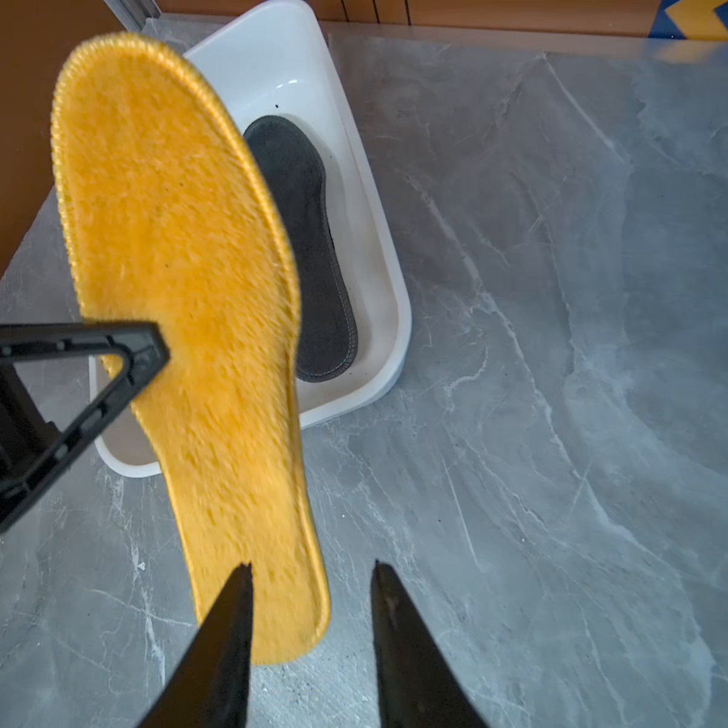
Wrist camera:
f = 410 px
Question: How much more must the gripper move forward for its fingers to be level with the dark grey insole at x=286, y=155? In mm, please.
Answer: 350 mm

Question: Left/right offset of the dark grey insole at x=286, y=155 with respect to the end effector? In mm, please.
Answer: left 27 mm

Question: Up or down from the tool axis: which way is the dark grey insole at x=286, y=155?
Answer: up

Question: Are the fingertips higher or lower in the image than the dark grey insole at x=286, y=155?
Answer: lower

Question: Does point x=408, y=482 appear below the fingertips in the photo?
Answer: no

